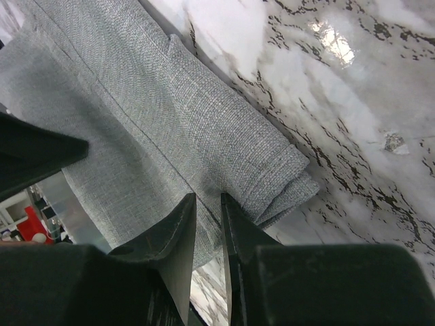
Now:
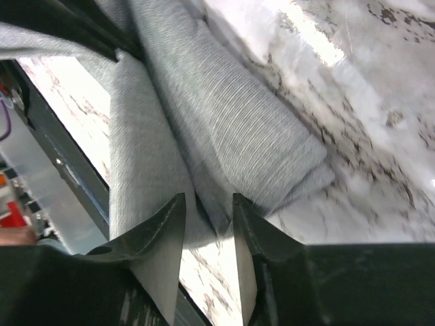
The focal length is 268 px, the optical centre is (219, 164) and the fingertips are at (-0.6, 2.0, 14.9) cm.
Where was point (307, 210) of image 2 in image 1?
[305, 234]
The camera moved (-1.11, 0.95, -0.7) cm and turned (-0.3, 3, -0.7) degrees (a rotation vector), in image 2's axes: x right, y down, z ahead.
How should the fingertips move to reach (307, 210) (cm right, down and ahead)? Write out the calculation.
In image 1: (305, 234)
Lens distortion: small
Without the rotation = (305, 234) rotated by (0.3, -3, 0.7) degrees = (289, 232)
Parallax in y = 232 - 210 = 22 px
Pixels from centre = 232 - 164 = 68 px
Depth = (focal length × move down - pixels from centre × move ahead) / parallax = (268 × 0.95 - 68 × (-0.7)) / 22 = (254.6 - (-47.6)) / 22 = 302.2 / 22 = 13.7 cm
Right of the camera = (x - centre x) × depth / focal length = (307 - 219) × 13.7 / 268 = 4.5 cm
Down from the camera = (y - centre y) × depth / focal length = (210 - 164) × 13.7 / 268 = 2.4 cm
From the fingertips = (right, down, depth) - fingertips = (4.5, 2.4, 13.7) - (-0.6, 2.0, 14.9) = (5.1, 0.4, -1.2) cm
Between the fingers? no
